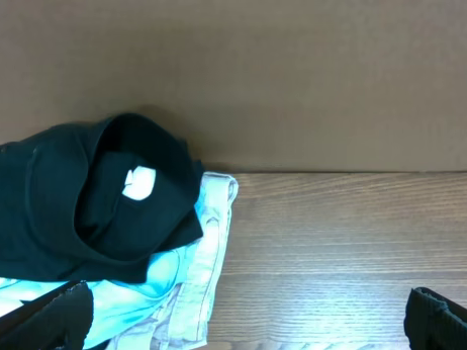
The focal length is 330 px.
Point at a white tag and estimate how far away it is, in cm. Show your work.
Position in the image: (137, 182)
Edges: (135, 200), (143, 167)
Size in pixels = √((143 − 135)² + (200 − 167)²) = 34 px
Actual size ≈ 3.1 cm
Distance = focal length × actual size ÷ size in pixels = 330 × 3.1 ÷ 34 = 30.1 cm
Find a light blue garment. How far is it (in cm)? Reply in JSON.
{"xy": [145, 288], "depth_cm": 31.9}
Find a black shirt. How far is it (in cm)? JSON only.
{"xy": [47, 202], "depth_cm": 27.0}
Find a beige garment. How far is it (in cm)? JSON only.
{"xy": [212, 243], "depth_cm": 40.9}
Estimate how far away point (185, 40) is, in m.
0.287
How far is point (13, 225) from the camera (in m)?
0.287
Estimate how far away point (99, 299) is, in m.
0.304
